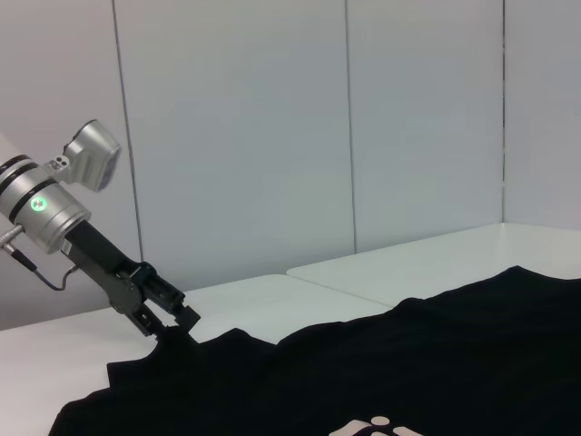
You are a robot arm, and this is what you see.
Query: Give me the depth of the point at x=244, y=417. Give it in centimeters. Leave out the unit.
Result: 44.0
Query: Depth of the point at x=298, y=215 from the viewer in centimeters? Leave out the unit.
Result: 101.7
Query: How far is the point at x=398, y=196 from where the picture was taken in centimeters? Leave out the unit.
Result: 112.3
